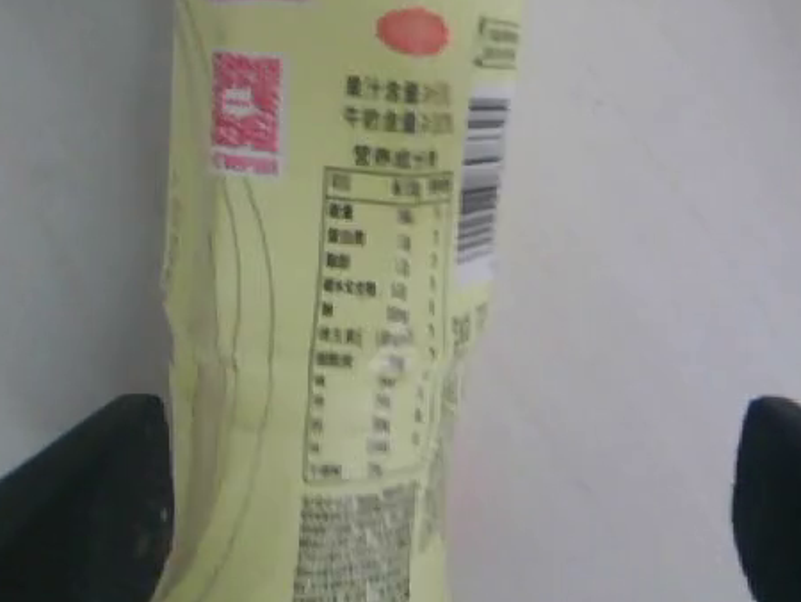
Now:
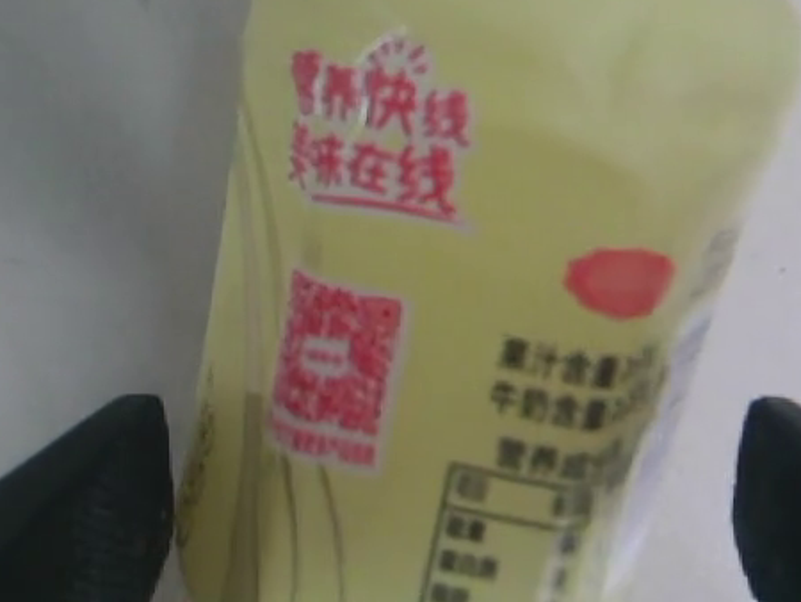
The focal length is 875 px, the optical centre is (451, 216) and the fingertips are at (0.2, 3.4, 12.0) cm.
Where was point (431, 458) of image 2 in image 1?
[313, 163]
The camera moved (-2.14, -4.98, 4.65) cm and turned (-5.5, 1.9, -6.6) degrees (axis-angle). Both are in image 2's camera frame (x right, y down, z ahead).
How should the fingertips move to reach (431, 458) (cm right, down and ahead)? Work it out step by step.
Match in image 1: (313, 163)
Lens distortion: small
Corrected for the turn = (313, 163) rotated by (5.5, -1.9, 6.6) degrees = (293, 60)
Shift in y = 60 - 458 = -398 px
Pixels from centre = 60 - 216 = -156 px
Depth = (focal length · move down - pixels from centre · move ahead) / shift = (875 · (-4.98) - (-156) · 4.65) / (-398) = (-4357.5 - (-725.4)) / (-398) = -3632.1 / (-398) = 9.1 cm
Right of the camera = (x - centre x) · depth / focal length = (431 - 451) · 9.1 / 875 = -0.2 cm
Down from the camera = (y - centre y) · depth / focal length = (458 - 216) · 9.1 / 875 = 2.5 cm
Offset = (right, down, depth) - fingertips = (-0.2, 2.5, 9.1) - (0.2, 3.4, 12.0) = (-0.4, -0.9, -2.9) cm
Is that point where the fingertips would close? maybe
